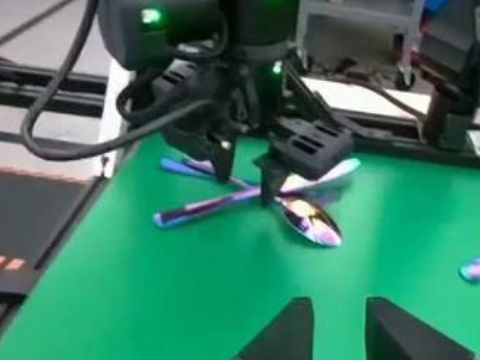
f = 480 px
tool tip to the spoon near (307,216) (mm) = 345
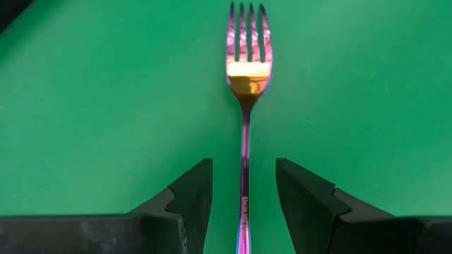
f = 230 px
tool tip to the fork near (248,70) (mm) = 55
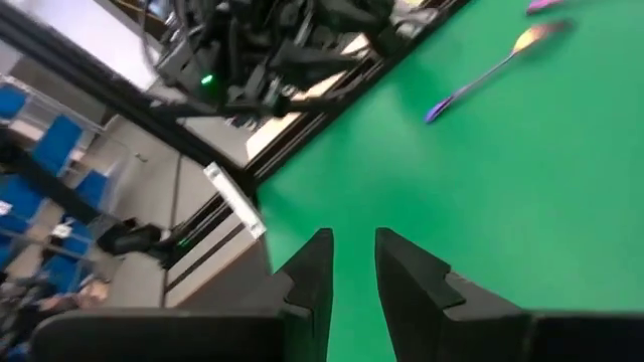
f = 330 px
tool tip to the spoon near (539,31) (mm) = 419
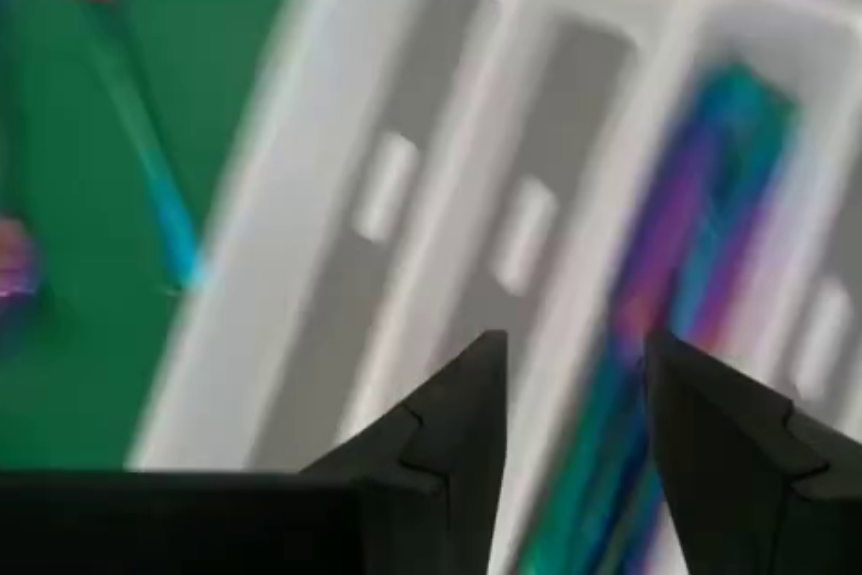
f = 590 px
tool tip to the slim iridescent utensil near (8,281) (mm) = 262
